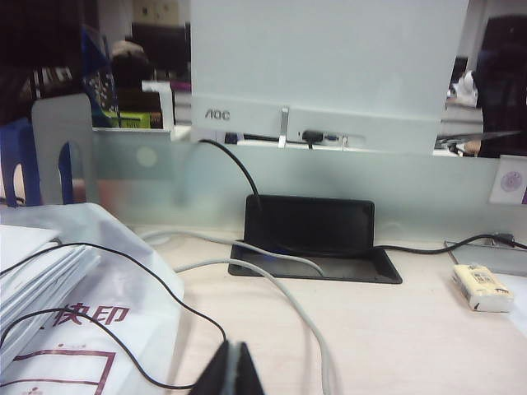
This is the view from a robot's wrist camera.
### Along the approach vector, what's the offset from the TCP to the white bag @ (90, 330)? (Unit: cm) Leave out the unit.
20.6

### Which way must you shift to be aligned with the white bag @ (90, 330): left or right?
left

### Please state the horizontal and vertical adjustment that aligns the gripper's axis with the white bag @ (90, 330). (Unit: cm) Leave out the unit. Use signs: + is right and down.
(-17.7, 22.6)

